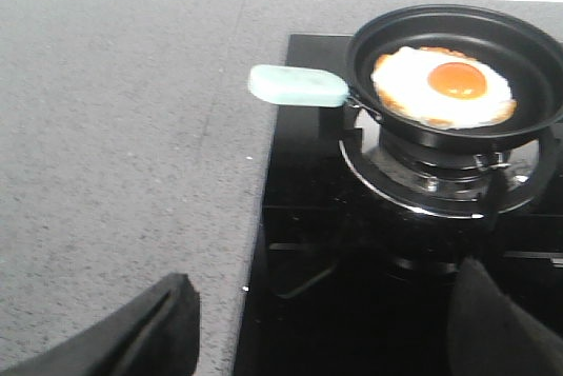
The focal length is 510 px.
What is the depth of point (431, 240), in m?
0.370
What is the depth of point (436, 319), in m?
0.327
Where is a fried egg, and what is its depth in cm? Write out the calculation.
Pixel: (438, 87)
Opposite edges: (374, 65), (512, 111)
Size in the image = √((512 − 374)² + (111 − 65)²) = 145 px
Actual size ≈ 10.6 cm
Distance from the camera = focal length × actual size ÷ size in the image = 510 × 10.6 ÷ 145 = 37.3 cm
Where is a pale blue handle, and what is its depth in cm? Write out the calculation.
Pixel: (275, 83)
Opposite edges: (248, 82), (349, 91)
Size in the image = √((349 − 248)² + (91 − 82)²) = 101 px
Actual size ≈ 6.4 cm
Distance from the camera = focal length × actual size ÷ size in the image = 510 × 6.4 ÷ 101 = 32.3 cm
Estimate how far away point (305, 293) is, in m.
0.339
